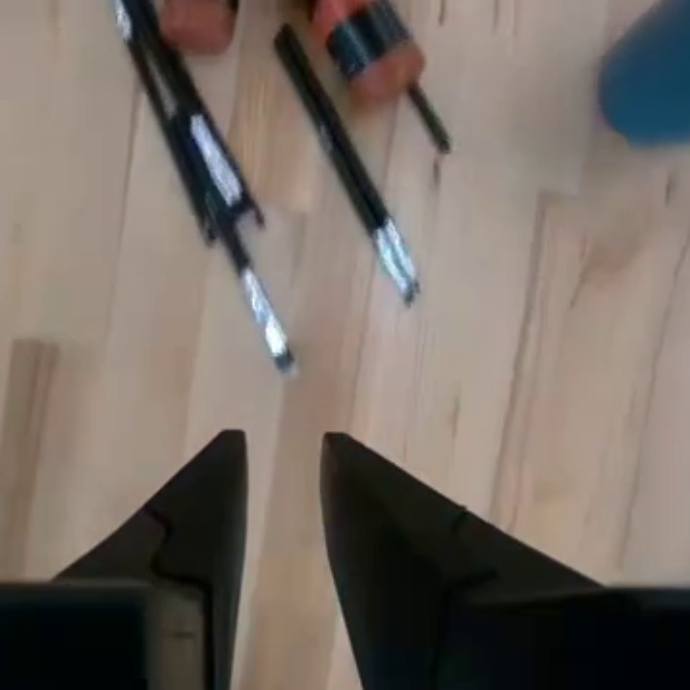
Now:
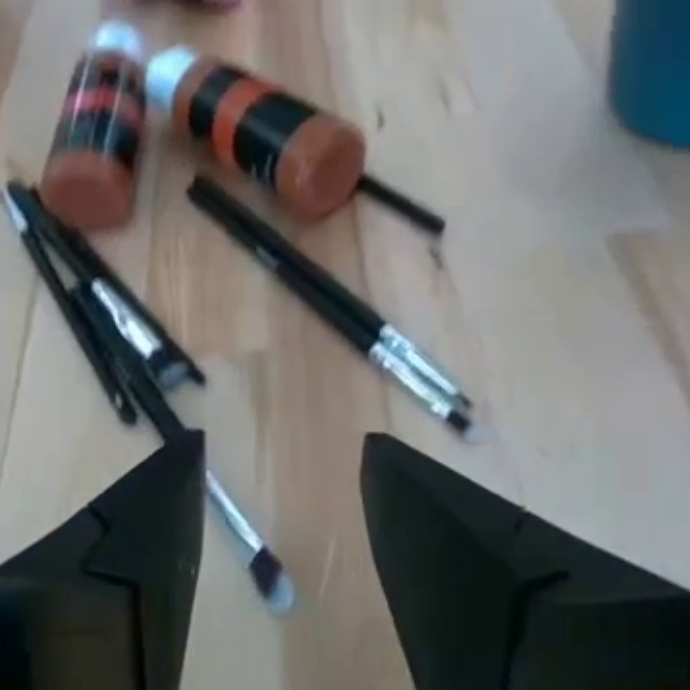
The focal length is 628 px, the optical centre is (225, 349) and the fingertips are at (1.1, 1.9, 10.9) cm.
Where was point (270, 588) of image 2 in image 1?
[285, 368]
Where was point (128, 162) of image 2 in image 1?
[235, 4]
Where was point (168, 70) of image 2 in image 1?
out of view
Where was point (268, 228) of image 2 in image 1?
[332, 106]
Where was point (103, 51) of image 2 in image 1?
out of view
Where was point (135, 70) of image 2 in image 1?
out of view
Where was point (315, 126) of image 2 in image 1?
[399, 58]
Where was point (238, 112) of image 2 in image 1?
[342, 11]
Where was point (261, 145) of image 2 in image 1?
[350, 50]
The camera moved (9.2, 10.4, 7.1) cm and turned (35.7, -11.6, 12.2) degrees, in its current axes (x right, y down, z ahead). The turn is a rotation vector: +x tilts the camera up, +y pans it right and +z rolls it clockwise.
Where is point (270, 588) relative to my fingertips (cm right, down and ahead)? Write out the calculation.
Match in image 1: (285, 368)
Lens distortion: small
With the camera's turn undone = (285, 368) rotated by (-35.7, 11.6, -12.2) degrees = (510, 804)
Disparity in x = 510 - 270 = 240 px
Pixels from centre = 510 - 225 = 285 px
Depth = (focal length * move right - pixels from centre * move ahead) / disparity = (628 * 9.2 - 285 * 7.1) / 240 = (5777.6 - 2023.5) / 240 = 3754.1 / 240 = 15.6 cm
Right of the camera = (x - centre x) * depth / focal length = (270 - 225) * 15.6 / 628 = 1.1 cm
Down from the camera = (y - centre y) * depth / focal length = (588 - 349) * 15.6 / 628 = 5.9 cm
Offset = (right, down, depth) - fingertips = (1.1, 5.9, 15.6) - (1.1, 1.9, 10.9) = (0.0, 4.0, 4.7) cm
Is that point where the fingertips would close? no
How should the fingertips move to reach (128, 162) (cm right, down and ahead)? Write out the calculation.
Match in image 1: (235, 4)
Lens distortion: small
With the camera's turn undone = (235, 4) rotated by (-35.7, 11.6, -12.2) degrees = (332, 414)
Disparity in y = 414 - 162 = 252 px
Pixels from centre = 414 - 349 = 65 px
Depth = (focal length * move down - pixels from centre * move ahead) / disparity = (628 * 10.4 - 65 * 7.1) / 252 = (6531.2 - 461.5) / 252 = 6069.7 / 252 = 24.1 cm
Right of the camera = (x - centre x) * depth / focal length = (128 - 225) * 24.1 / 628 = -3.7 cm
Down from the camera = (y - centre y) * depth / focal length = (162 - 349) * 24.1 / 628 = -7.2 cm
Offset = (right, down, depth) - fingertips = (-3.7, -7.2, 24.1) - (1.1, 1.9, 10.9) = (-4.8, -9.1, 13.2) cm
Is that point where the fingertips would close? no
